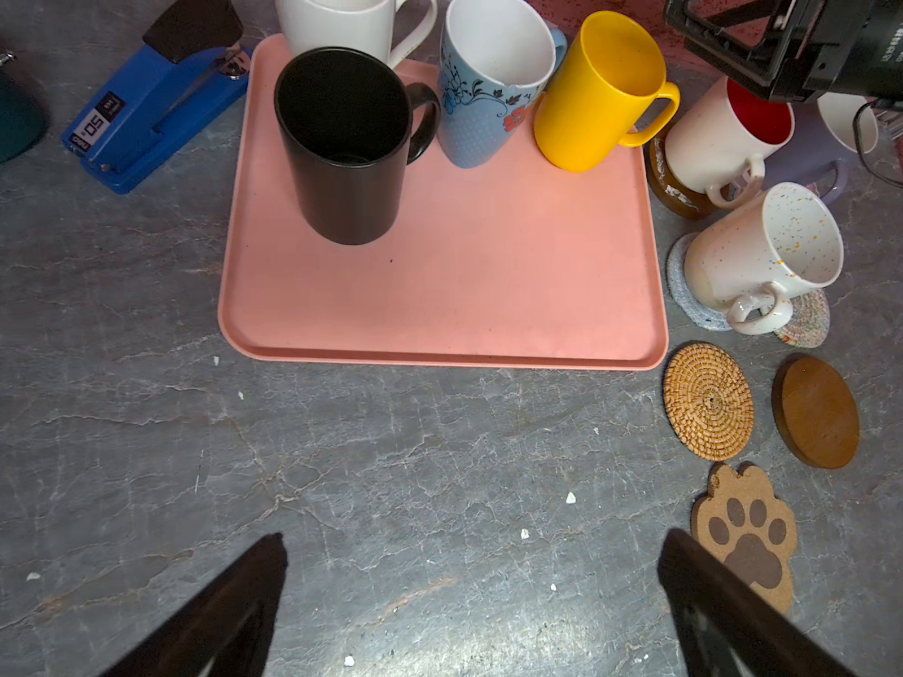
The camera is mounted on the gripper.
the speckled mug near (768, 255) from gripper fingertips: 34.3 cm
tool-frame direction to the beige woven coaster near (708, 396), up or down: down
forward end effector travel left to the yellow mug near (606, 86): 27.9 cm
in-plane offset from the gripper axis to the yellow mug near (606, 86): 10.7 cm right, 11.6 cm up
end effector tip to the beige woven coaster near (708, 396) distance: 36.7 cm
